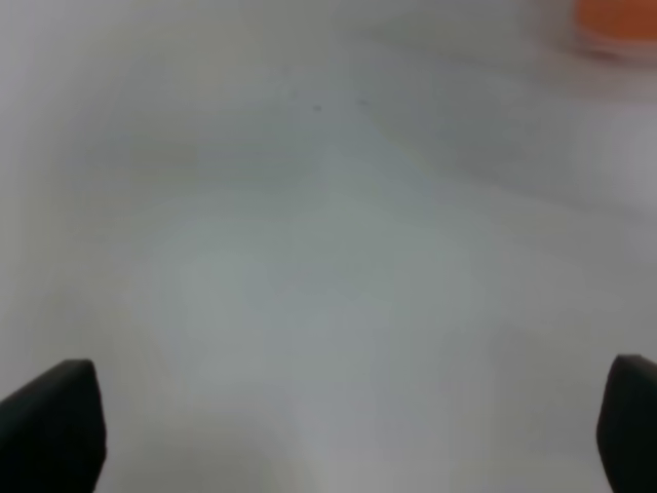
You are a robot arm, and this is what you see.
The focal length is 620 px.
Operator: Depth of the spot at (207, 335) from the viewer?
[A] 0.631 m
[B] 0.382 m
Robot: [B]
Operator: What depth would a depth sensor at the camera report for the spot at (397, 129)?
[A] 0.440 m
[B] 0.866 m
[C] 0.224 m
[D] 1.704 m
Robot: [A]
Operator: Please compute the straight-line distance between the spot at (292, 256) and the spot at (357, 163).
[A] 0.021 m
[B] 0.041 m
[C] 0.081 m
Robot: [C]
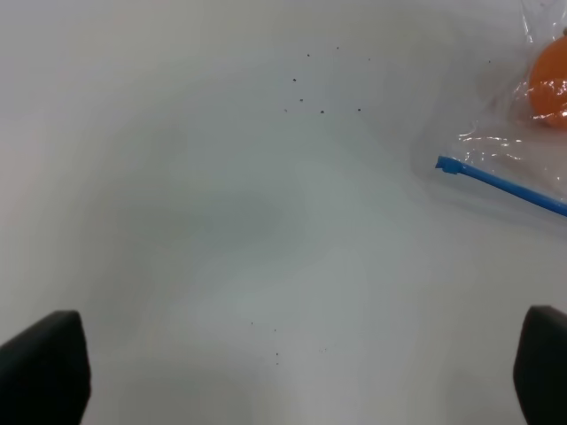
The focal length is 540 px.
Operator: Depth of the spot at (171, 248) from the viewer?
[A] 0.102 m
[B] 0.407 m
[C] 0.203 m
Robot: [B]
Operator: What depth would a depth sensor at the camera report for the spot at (163, 199)?
[A] 0.429 m
[B] 4.144 m
[C] 1.946 m
[D] 0.914 m
Robot: [A]
Operator: Please compute the straight-line distance between the spot at (315, 225) and the spot at (163, 199).
[A] 0.064 m
[B] 0.123 m
Robot: [B]
